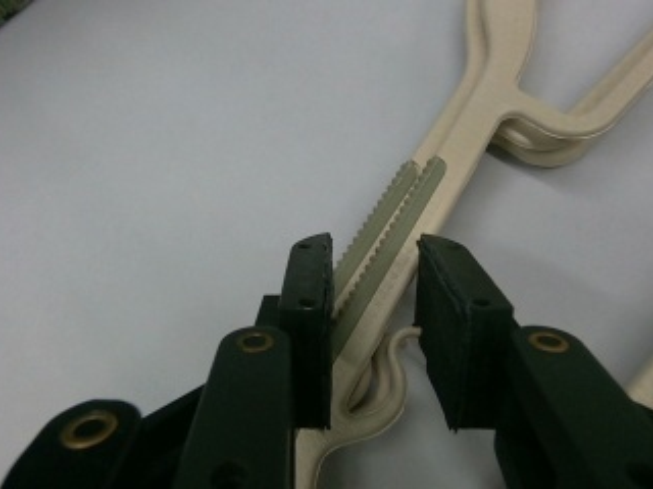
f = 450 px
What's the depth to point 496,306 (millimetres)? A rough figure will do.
68 millimeters
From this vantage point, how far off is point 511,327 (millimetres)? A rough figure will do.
69 millimeters
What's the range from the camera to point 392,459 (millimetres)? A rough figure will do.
103 millimeters
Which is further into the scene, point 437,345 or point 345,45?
point 345,45
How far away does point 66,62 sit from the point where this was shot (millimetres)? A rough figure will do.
185 millimeters
